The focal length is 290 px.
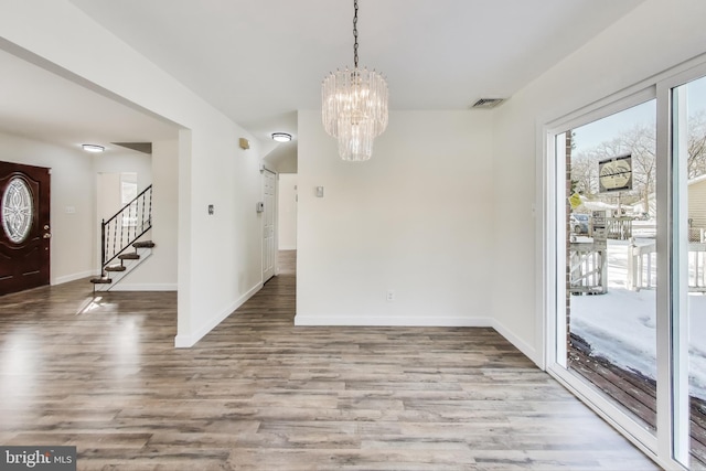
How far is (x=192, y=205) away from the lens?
304 centimetres

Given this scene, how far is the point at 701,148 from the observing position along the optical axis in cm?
151

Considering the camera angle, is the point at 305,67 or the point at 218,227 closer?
the point at 305,67

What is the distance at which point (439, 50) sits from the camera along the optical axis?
222 centimetres

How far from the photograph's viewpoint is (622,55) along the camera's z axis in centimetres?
183

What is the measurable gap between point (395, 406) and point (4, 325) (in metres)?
4.76

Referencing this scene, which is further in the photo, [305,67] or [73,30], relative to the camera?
[305,67]

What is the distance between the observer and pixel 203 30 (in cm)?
198

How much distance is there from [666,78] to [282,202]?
1048 cm

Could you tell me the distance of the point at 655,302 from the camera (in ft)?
5.52

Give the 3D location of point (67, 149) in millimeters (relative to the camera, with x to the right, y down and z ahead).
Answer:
(-5717, -1725, 5762)

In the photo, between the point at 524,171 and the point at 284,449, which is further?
the point at 524,171

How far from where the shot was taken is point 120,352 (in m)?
2.90

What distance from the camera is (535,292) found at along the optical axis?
2.71 metres

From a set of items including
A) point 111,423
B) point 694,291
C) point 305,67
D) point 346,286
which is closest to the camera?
point 694,291

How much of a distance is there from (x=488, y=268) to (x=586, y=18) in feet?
8.21

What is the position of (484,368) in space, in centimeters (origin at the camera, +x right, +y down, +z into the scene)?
(119, 120, 259)

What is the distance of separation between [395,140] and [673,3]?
2332 millimetres

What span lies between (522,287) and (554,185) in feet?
3.44

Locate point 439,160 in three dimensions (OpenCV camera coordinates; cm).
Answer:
(107, -93, 355)

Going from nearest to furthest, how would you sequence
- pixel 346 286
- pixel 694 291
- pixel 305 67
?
pixel 694 291 → pixel 305 67 → pixel 346 286

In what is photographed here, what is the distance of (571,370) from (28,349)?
16.9 ft

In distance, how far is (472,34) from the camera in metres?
2.03
